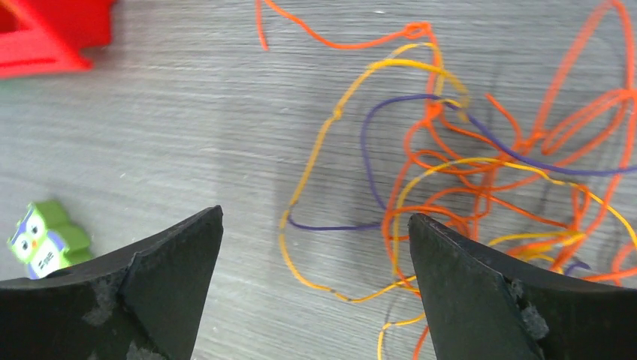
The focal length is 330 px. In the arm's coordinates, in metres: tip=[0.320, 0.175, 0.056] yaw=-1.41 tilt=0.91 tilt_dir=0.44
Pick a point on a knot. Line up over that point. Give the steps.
Knot: pixel (417, 29)
Where the gripper would land: (340, 208)
Offset right in the image ~ 0.043 m
Offset up in the image ~ 0.096 m
Image right, in the arm's axes = (cos(yaw), sin(yaw)) = (cos(-1.41), sin(-1.41)) = (0.160, -0.987)
Image up, in the arm's axes = (-sin(yaw), cos(yaw)) = (0.987, 0.160)
Move = offset right * image right + offset up * image up = 0.043 * (0.160, -0.987) + 0.096 * (0.987, 0.160) = (0.102, -0.027) m
New position = tip + move = (0.320, 0.175) + (0.102, -0.027) = (0.422, 0.148) m
Distance to move = sqrt(0.102**2 + (-0.027)**2) = 0.106 m
Lined up before moving (within 0.02 m)? 0.106 >= 0.02, so no
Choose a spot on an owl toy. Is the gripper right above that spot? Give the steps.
Owl toy: pixel (49, 244)
Where the gripper would land: (340, 208)
Offset right in the image ~ -0.226 m
Offset up in the image ~ -0.034 m
Image right, in the arm's axes = (cos(yaw), sin(yaw)) = (cos(-1.41), sin(-1.41)) = (0.160, -0.987)
Image up, in the arm's axes = (-sin(yaw), cos(yaw)) = (0.987, 0.160)
Move = offset right * image right + offset up * image up = -0.226 * (0.160, -0.987) + (-0.034) * (0.987, 0.160) = (-0.070, 0.218) m
New position = tip + move = (0.320, 0.175) + (-0.070, 0.218) = (0.250, 0.393) m
Distance to move = sqrt((-0.070)**2 + 0.218**2) = 0.229 m
Lined up (within 0.02 m)? 0.229 >= 0.02, so no
